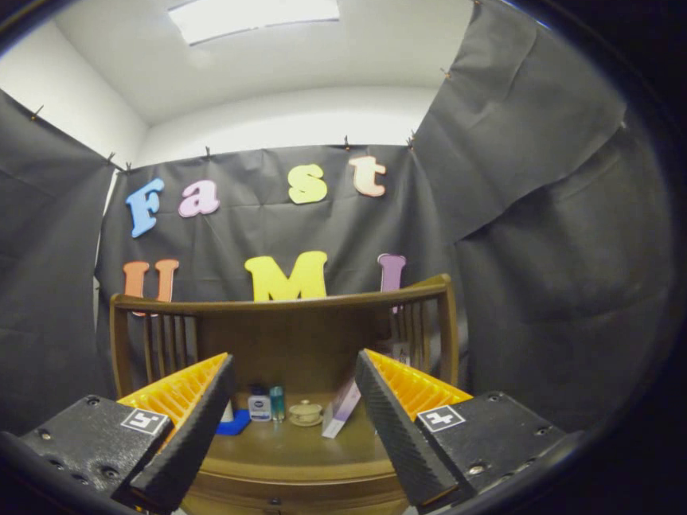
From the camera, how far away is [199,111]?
165.2cm

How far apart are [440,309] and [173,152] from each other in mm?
2097

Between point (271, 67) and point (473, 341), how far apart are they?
240.2cm

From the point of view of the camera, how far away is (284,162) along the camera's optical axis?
3.732 feet

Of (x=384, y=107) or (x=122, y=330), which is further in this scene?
(x=384, y=107)

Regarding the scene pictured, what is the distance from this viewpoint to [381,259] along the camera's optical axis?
1.06 m

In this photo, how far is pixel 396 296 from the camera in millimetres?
330

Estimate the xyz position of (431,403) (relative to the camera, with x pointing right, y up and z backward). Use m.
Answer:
(0.045, -0.076, -0.094)

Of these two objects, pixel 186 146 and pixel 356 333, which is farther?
pixel 186 146

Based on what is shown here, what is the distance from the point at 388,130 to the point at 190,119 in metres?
1.66

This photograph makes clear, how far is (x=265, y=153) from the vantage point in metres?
1.14

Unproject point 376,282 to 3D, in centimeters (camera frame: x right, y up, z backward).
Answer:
(13.8, -11.8, -103.6)

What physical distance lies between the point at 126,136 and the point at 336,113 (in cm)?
180.8

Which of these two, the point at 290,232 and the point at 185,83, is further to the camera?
the point at 185,83

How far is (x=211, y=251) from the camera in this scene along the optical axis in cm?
96.8

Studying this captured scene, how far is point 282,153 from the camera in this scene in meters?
1.15

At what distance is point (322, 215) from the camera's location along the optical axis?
42.70 inches

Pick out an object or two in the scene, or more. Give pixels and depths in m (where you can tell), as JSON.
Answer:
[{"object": "brown wooden cabinet countertop", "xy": [286, 448]}, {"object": "leaning pale box", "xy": [341, 410], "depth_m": 0.452}, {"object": "round cream jar", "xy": [305, 413], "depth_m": 0.506}, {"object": "small white bottle", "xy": [259, 405], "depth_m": 0.532}]
